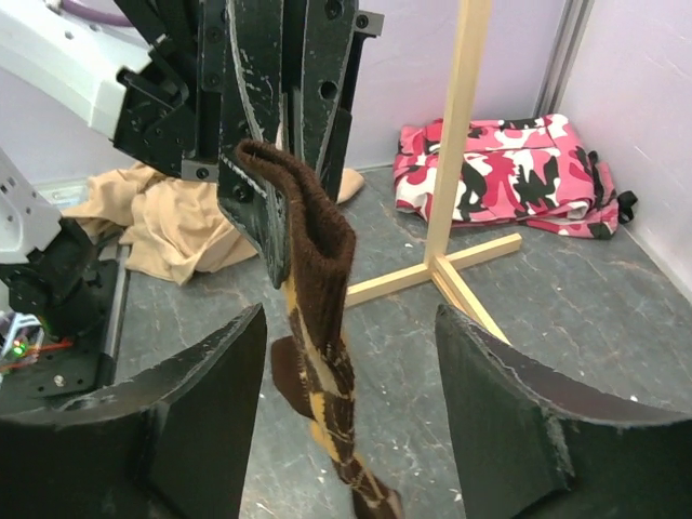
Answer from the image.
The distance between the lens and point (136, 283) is 62.3 cm.
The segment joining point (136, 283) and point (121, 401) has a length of 59.9 cm.
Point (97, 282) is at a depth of 61.0 cm.
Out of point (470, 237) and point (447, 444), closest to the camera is point (447, 444).
